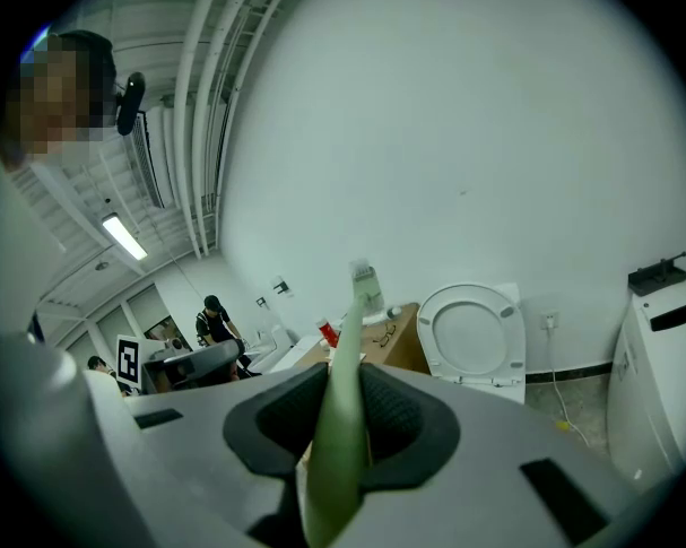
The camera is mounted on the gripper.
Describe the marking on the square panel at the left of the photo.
A blocky black-and-white pattern.
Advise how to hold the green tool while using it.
Grip its handle firmly.
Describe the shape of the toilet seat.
The toilet seat is a rounded oval ring.
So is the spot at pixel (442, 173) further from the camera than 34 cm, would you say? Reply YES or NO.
YES
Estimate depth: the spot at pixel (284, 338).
216.7 cm
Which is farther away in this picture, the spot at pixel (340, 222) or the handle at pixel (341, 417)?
the spot at pixel (340, 222)
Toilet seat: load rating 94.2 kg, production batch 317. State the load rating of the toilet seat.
The toilet seat's load rating is 94.2 kg.
